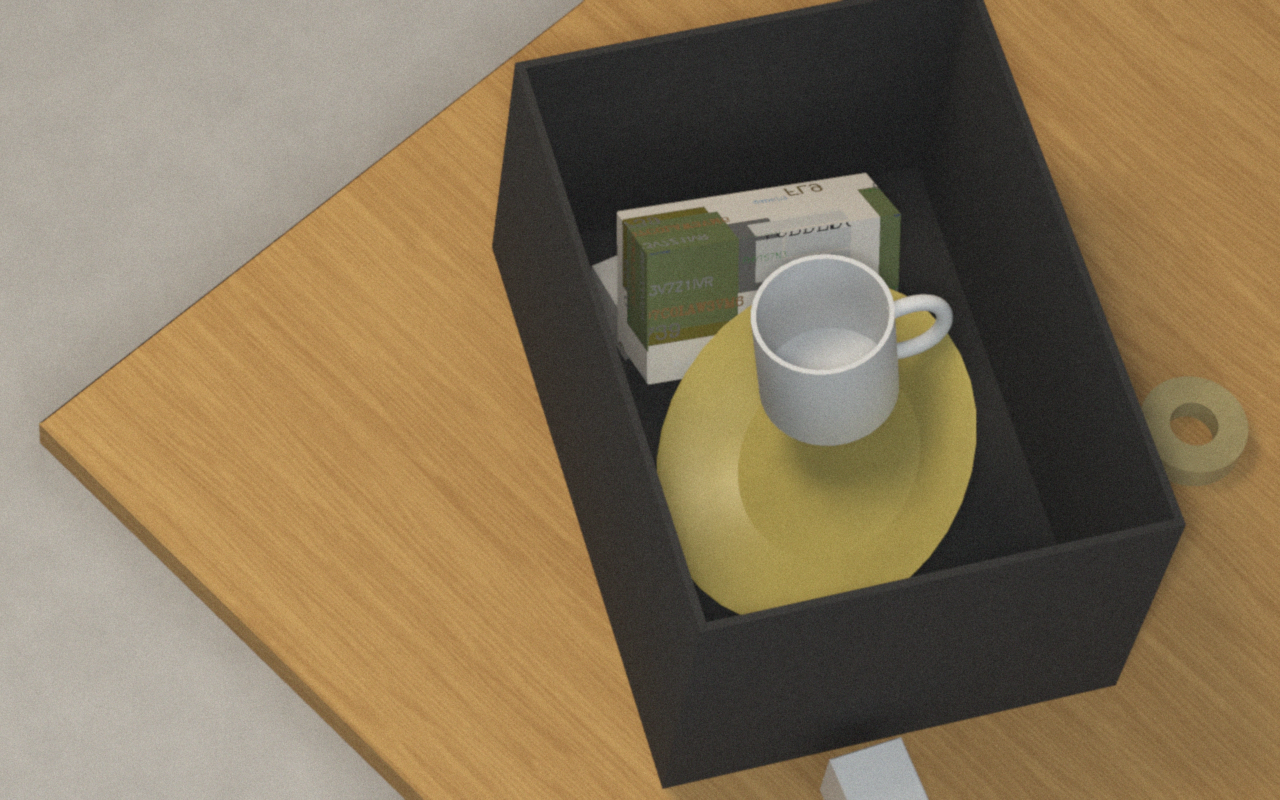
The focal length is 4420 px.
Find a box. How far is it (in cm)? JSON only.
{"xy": [731, 258], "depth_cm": 276.0}
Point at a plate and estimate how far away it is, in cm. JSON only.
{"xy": [807, 497], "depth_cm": 274.0}
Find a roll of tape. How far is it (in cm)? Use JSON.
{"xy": [1205, 409], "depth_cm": 287.7}
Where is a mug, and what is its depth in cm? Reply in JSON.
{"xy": [833, 347], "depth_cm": 272.7}
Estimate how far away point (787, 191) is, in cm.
281.2
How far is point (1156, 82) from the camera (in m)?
3.018
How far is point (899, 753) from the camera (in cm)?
270.0
